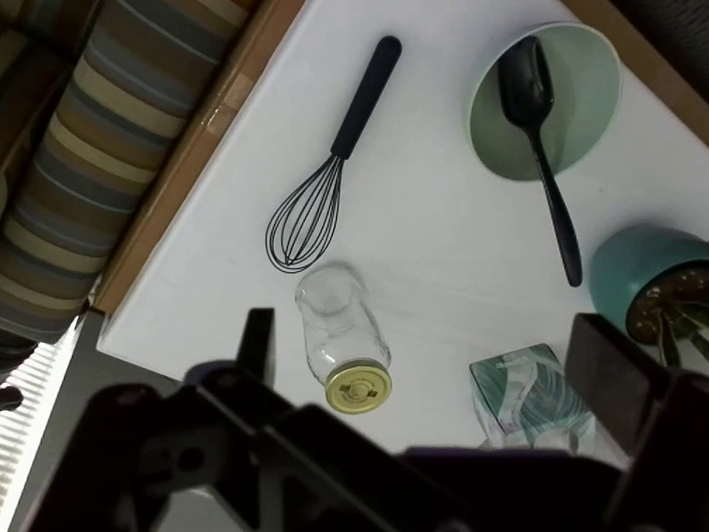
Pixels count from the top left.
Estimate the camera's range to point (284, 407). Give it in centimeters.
10.2 centimeters.
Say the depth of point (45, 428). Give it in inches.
39.1 inches.
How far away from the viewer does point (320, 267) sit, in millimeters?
661 millimeters.
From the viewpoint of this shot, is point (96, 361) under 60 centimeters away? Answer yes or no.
No.
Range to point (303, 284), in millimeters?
661 millimeters.
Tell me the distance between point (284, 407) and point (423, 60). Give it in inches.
20.1 inches.
